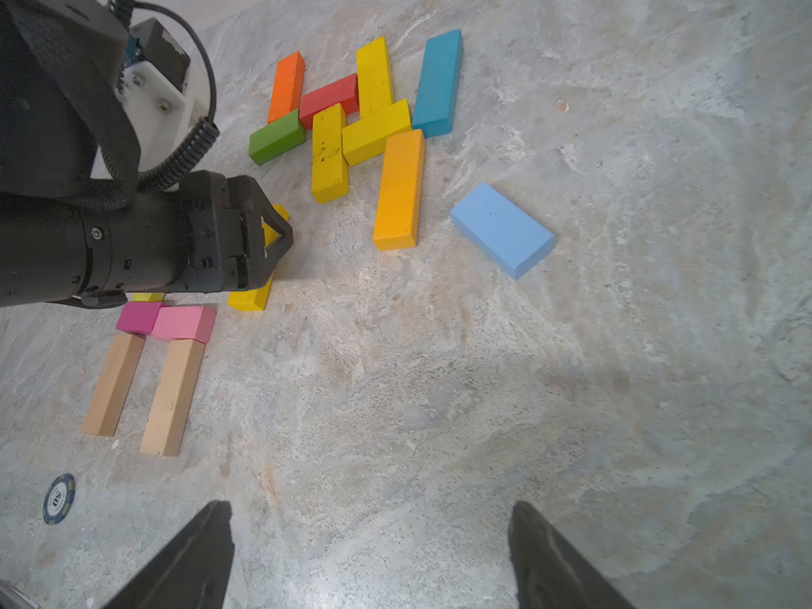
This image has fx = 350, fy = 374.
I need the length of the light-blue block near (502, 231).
Around 6.2 centimeters
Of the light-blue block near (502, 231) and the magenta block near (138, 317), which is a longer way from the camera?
The magenta block
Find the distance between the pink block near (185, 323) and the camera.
Around 31.3 centimeters
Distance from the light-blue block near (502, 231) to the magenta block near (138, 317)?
Around 34.1 centimeters
